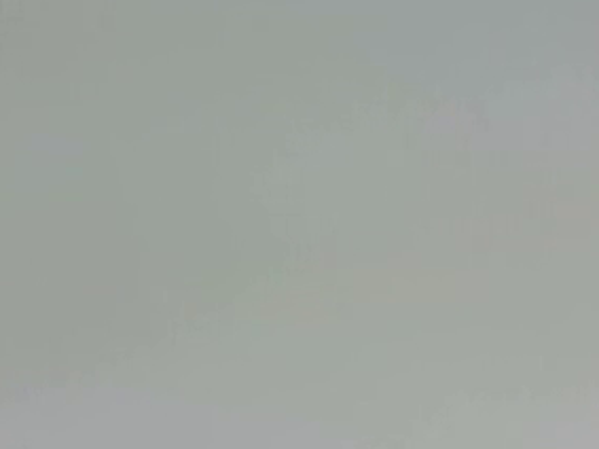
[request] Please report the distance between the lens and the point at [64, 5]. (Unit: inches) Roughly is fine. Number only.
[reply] 21
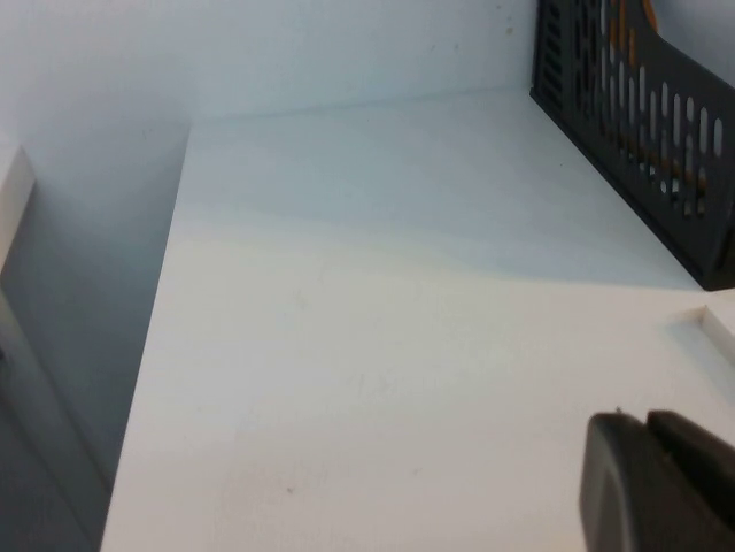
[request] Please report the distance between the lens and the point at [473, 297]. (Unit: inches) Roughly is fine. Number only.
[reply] 16
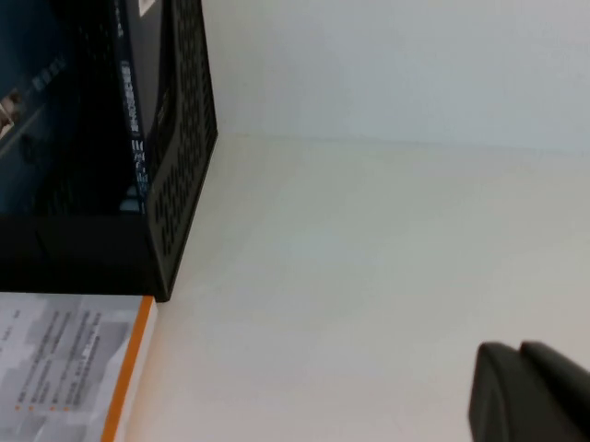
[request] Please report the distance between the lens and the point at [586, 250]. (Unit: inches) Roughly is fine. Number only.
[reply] 21
